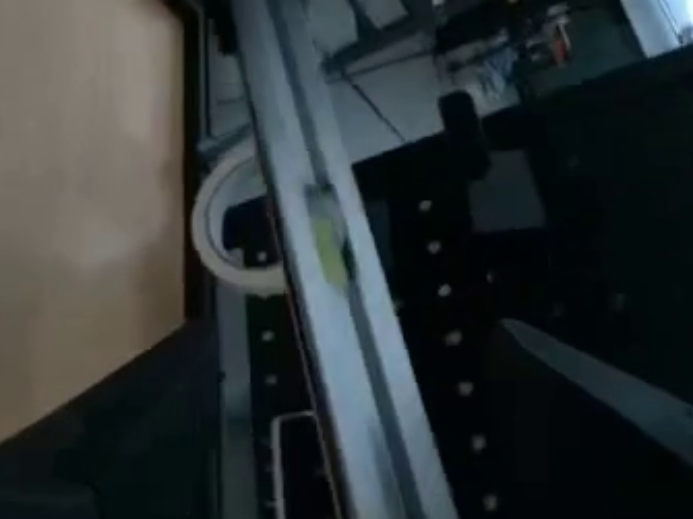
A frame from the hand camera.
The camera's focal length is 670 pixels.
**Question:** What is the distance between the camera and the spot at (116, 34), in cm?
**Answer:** around 52.4 centimeters

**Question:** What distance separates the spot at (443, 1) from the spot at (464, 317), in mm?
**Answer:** around 2438 millimeters

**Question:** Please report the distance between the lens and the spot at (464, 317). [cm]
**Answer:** around 42.9 centimeters

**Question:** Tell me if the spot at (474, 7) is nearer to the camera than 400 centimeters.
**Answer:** yes

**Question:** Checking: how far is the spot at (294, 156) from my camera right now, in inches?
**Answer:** around 5.4 inches

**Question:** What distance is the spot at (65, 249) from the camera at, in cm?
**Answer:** around 40.4 centimeters

